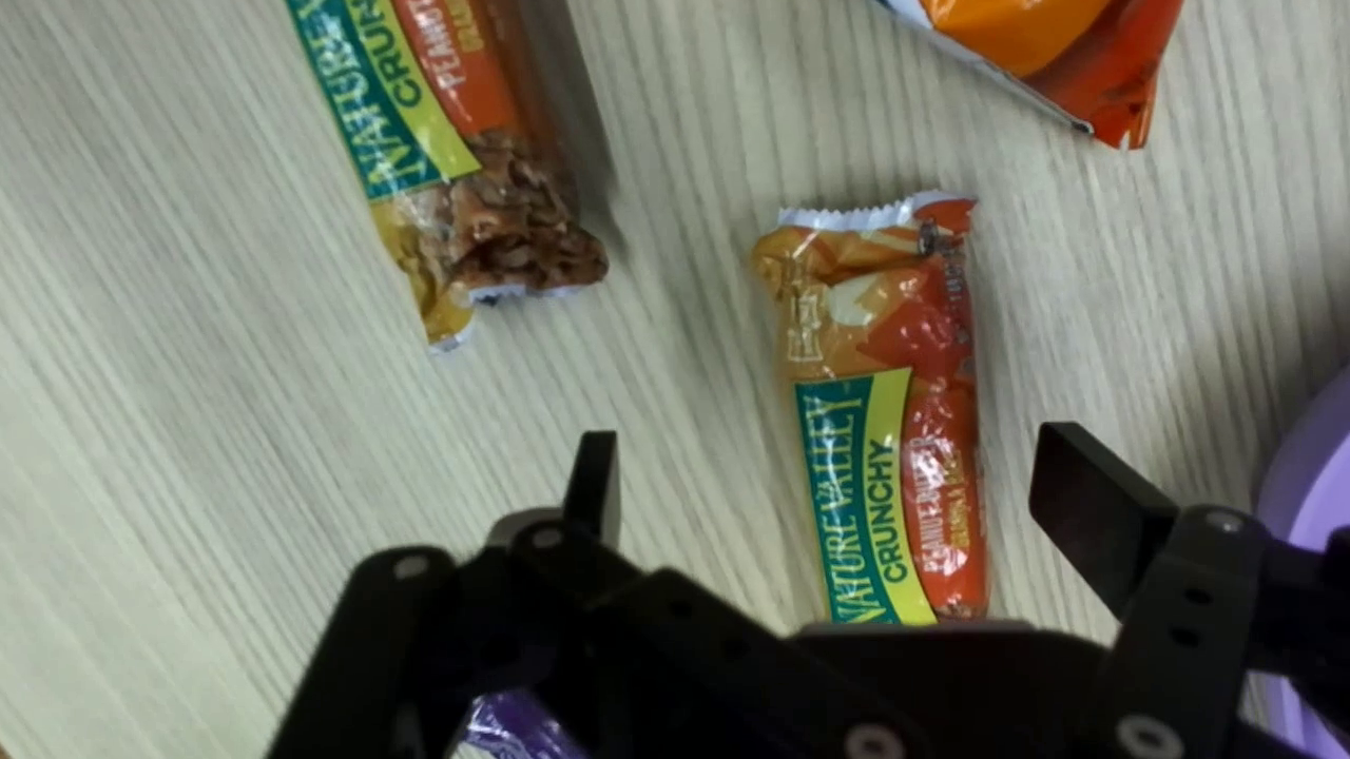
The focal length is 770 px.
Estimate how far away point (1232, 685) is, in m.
0.08
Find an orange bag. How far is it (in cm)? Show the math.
Position in the image: (860, 270)
Endpoints: (798, 412), (976, 406)
Apparent size = sqrt((976 - 798)^2 + (412 - 406)^2) = 178 px
Physical size ≈ 3.8 cm
Depth = focal length * physical size / apparent size = 770 * 3.8 / 178 = 16.4 cm
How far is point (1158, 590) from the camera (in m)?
0.10
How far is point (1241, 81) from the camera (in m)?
0.16
